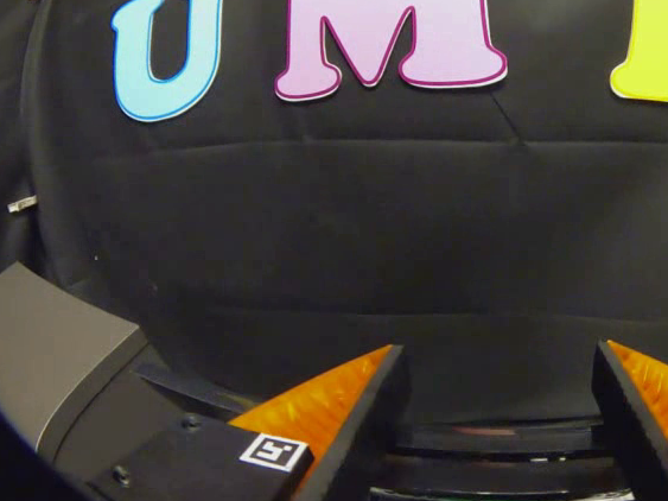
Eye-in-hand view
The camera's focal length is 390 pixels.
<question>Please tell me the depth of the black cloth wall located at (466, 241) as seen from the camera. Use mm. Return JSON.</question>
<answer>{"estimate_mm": 574}</answer>
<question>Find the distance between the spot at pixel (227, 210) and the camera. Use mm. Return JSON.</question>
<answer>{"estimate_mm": 719}</answer>
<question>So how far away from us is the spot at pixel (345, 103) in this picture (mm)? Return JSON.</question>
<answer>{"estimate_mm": 542}</answer>
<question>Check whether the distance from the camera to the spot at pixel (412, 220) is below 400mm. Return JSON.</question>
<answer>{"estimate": false}</answer>
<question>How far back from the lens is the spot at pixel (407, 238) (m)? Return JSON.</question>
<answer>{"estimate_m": 0.608}</answer>
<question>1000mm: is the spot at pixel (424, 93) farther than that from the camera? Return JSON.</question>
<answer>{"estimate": false}</answer>
